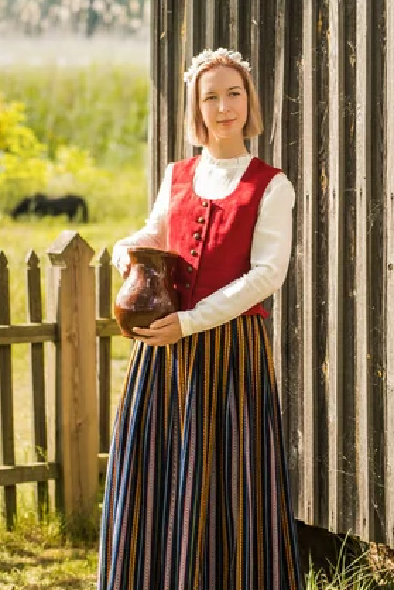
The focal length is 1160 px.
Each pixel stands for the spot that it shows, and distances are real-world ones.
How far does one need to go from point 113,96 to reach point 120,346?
14661 mm

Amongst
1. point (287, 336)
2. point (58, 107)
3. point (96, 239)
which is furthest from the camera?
point (58, 107)

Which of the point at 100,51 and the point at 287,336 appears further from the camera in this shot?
the point at 100,51

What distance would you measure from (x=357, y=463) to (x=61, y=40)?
74.0 ft

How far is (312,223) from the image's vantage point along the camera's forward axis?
450 cm

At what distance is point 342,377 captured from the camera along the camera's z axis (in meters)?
4.40

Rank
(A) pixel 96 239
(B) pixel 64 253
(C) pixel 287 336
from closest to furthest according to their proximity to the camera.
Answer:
1. (C) pixel 287 336
2. (B) pixel 64 253
3. (A) pixel 96 239

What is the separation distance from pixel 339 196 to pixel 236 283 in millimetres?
747

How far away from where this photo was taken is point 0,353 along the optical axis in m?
5.65

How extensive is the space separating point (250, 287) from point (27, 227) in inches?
460

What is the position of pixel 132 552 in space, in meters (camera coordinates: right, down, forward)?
(-0.22, 0.88, 4.00)

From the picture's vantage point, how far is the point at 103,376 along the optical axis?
237 inches

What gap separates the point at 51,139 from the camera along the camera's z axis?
22756mm

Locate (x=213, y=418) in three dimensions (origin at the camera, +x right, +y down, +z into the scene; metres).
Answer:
(0.06, 0.42, 3.93)

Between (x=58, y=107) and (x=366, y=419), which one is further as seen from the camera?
(x=58, y=107)

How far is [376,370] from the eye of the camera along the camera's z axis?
4.23 m

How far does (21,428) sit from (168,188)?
434 cm

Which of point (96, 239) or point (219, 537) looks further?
point (96, 239)

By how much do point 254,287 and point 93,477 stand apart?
2.35 meters

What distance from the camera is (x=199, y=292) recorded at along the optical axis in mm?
3885

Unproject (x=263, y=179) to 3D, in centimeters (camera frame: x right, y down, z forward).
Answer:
(22, -39, 388)

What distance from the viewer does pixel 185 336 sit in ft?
12.8

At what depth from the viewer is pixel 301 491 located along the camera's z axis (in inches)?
183
